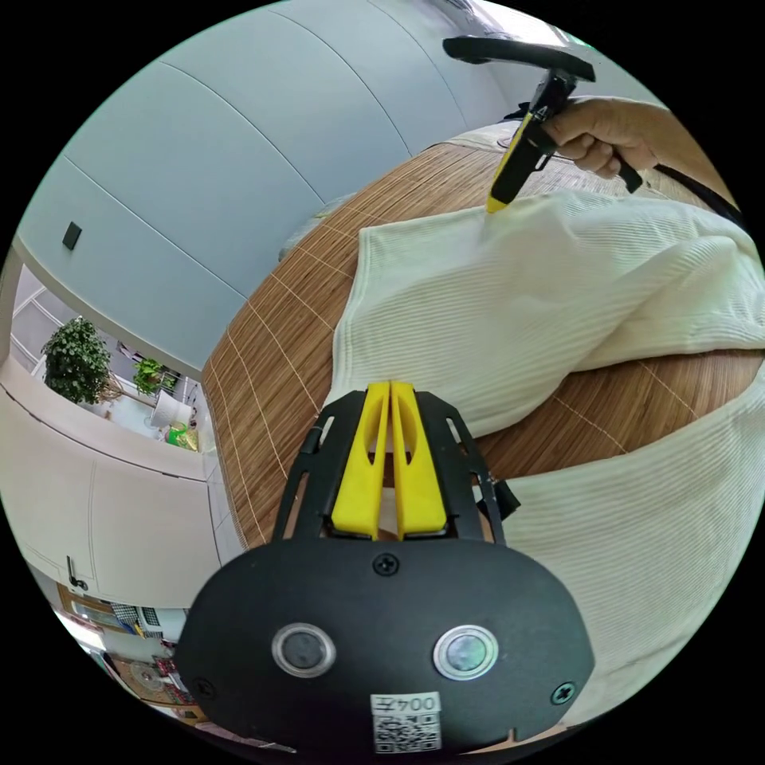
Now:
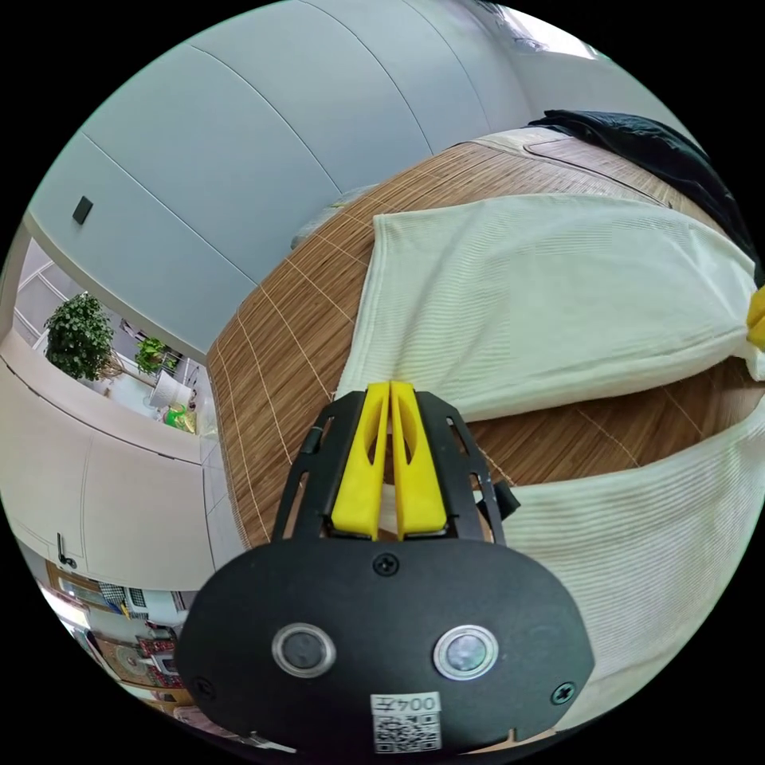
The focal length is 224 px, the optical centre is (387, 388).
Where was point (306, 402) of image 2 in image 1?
[295, 411]
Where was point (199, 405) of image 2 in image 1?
[200, 423]
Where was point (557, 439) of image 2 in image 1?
[536, 431]
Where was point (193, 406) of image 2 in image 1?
[194, 424]
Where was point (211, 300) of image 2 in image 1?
[204, 318]
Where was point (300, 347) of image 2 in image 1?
[288, 360]
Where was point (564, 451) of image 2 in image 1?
[545, 442]
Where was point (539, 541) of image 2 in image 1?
[524, 535]
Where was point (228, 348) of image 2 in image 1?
[221, 365]
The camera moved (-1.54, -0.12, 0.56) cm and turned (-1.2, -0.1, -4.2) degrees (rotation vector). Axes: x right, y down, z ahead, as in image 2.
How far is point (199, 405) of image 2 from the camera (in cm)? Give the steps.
Same point in image 1: (200, 423)
Lens distortion: too large to triangulate
Depth ≈ 181.7 cm
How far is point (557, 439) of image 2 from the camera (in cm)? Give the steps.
Same point in image 1: (536, 431)
Lens distortion: too large to triangulate
Depth ≈ 11.3 cm
